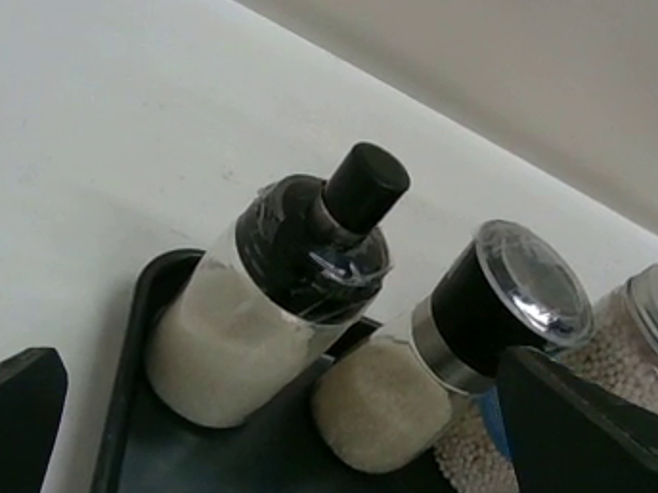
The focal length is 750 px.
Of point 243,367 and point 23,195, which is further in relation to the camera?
point 23,195

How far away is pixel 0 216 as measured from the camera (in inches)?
13.24

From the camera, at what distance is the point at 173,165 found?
1.404ft

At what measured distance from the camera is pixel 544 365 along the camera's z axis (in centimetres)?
12.8

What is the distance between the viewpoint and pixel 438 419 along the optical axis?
337 millimetres

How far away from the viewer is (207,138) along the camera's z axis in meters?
0.462

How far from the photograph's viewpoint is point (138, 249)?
0.372 metres

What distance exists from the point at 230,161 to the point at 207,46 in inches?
4.47

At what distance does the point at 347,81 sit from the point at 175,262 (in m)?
0.318

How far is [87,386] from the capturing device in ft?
1.009

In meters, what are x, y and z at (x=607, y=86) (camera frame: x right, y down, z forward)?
(0.254, -0.145, 0.697)

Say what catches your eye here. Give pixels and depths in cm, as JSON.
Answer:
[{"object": "black-collared shaker", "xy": [469, 350], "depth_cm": 30.4}, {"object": "black-capped bottle", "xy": [251, 327], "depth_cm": 28.4}]

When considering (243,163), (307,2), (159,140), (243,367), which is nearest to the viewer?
(243,367)

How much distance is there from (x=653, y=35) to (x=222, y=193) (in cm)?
43.4

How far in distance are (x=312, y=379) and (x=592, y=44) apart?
0.441 m

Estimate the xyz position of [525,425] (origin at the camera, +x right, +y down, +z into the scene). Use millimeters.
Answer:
(35, 32, 132)

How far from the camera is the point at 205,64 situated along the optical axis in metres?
0.512
